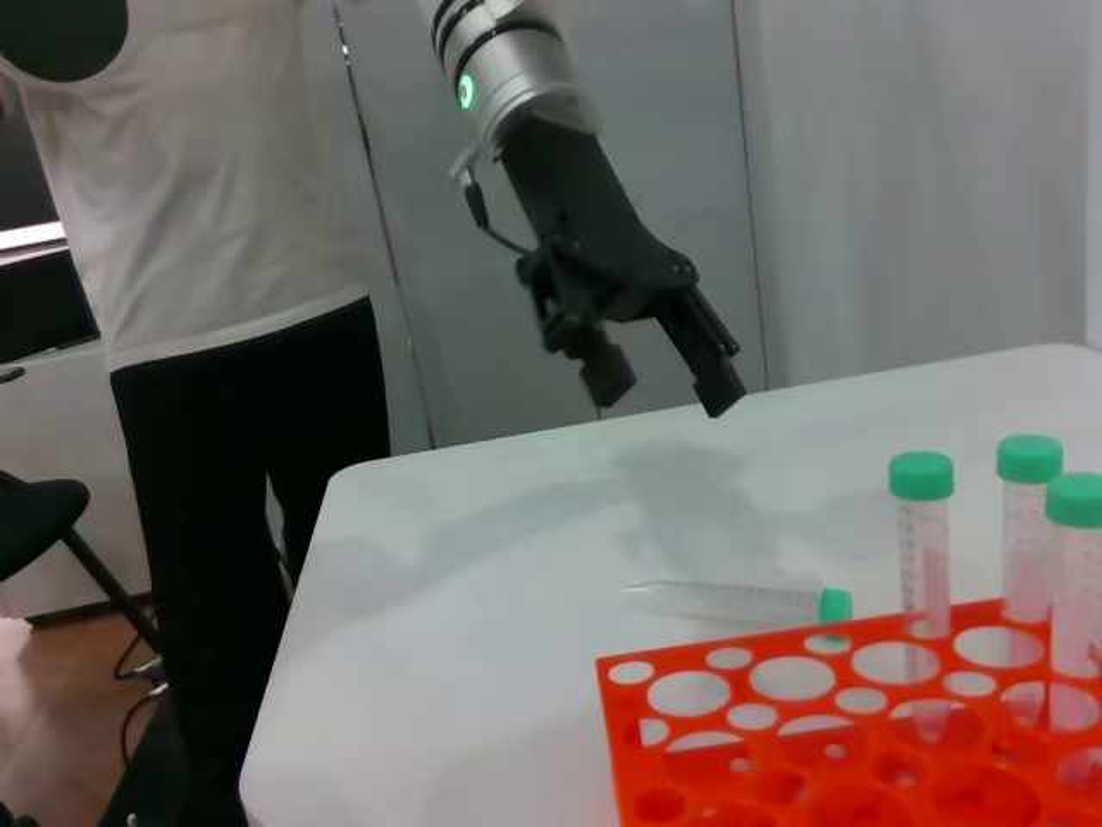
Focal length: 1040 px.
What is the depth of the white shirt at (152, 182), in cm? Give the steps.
Physical size: about 29.8 cm
Endpoints: (60, 216), (323, 122)
Size in pixels = sqrt((323 - 60)^2 + (216 - 122)^2) = 279 px
Depth = focal length * physical size / size in pixels = 1040 * 29.8 / 279 = 111.1 cm
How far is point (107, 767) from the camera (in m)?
1.524
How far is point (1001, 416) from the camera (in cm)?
73.4
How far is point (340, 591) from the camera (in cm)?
58.9
